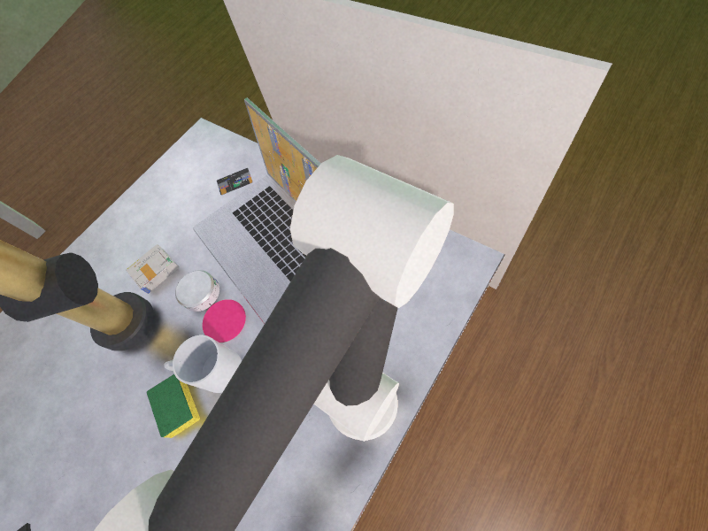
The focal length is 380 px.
Operator: So how far is the surface at (209,354) from the mug located at (202,362)? Reply in plain English.
Robot: Roughly 1.9 cm in a straight line.
Operator: What's the 3D distance the surface at (401,246) to the coaster located at (224,320)? Reply in plain English.
Robot: I'd say 61.3 cm.
Operator: I want to know how far the box located at (152,268) is from the camera. Reply in plain English.
Robot: 83.2 cm from the camera.
Operator: Which is closest to the camera between the sponge located at (173,406) and the surface at (373,162)? Reply in plain English.
Robot: The sponge located at (173,406) is closest.
Operator: What is the distance between the camera and the surface at (616,260)? Reply in plain English.
Robot: That's 139.8 cm.
Operator: Which is further off, the surface at (162,80) or the coaster located at (224,320)? Reply in plain English.
Robot: The more distant is the surface at (162,80).
